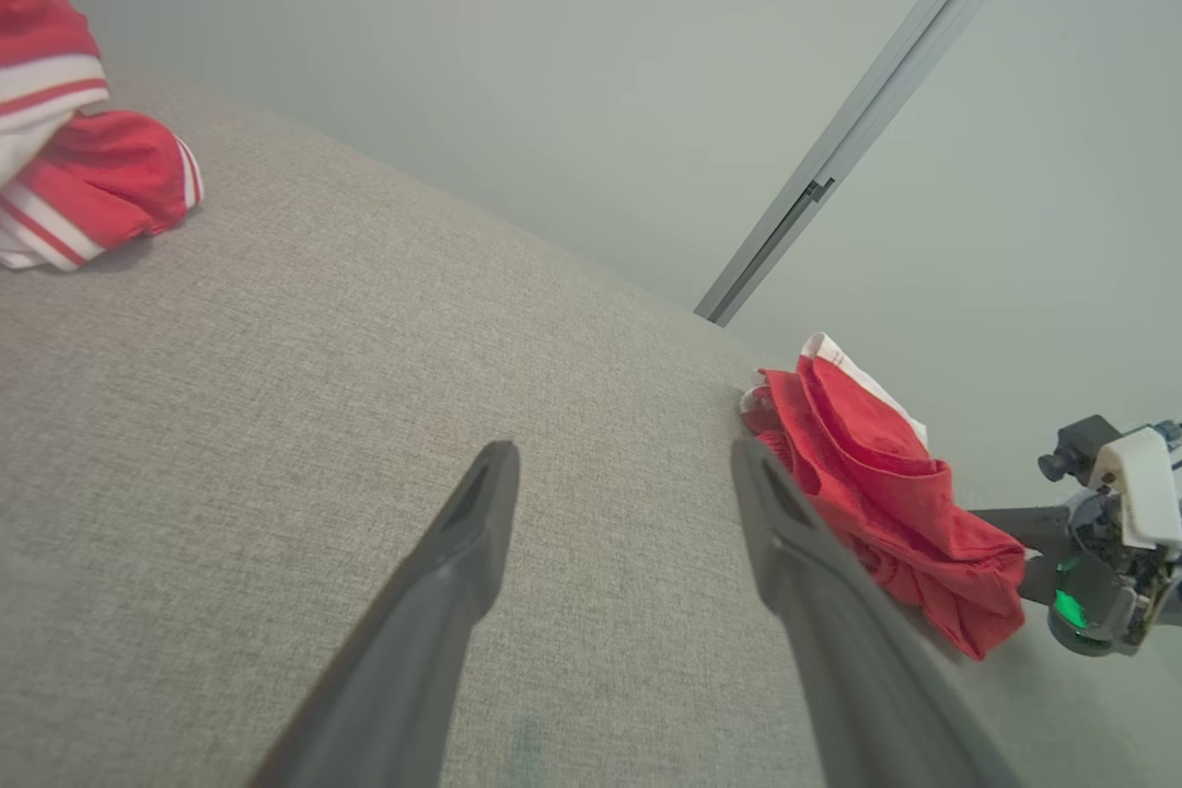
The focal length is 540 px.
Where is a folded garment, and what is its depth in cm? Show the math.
Pixel: (878, 470)
Edge pixels: (788, 372), (1011, 635)
Size in the image = sqrt((1011 - 788)**2 + (635 - 372)**2) = 345 px
Actual size ~ 18.6 cm
Distance from the camera = focal length * actual size / size in the image = 540 * 18.6 / 345 = 29.1 cm
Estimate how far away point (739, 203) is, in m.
0.71
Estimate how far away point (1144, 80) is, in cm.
63.7
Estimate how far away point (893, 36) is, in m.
0.60
